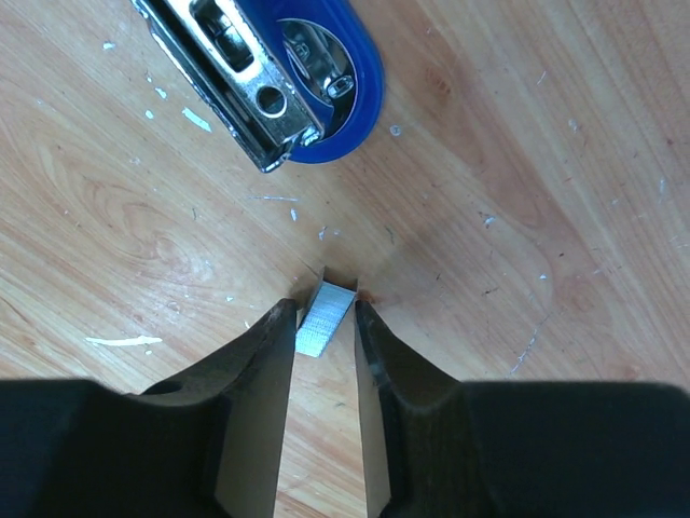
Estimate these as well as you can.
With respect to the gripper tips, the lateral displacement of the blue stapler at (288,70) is 0.3 centimeters to the left.
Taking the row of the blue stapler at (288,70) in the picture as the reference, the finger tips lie below it.
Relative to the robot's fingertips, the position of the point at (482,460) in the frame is lower.
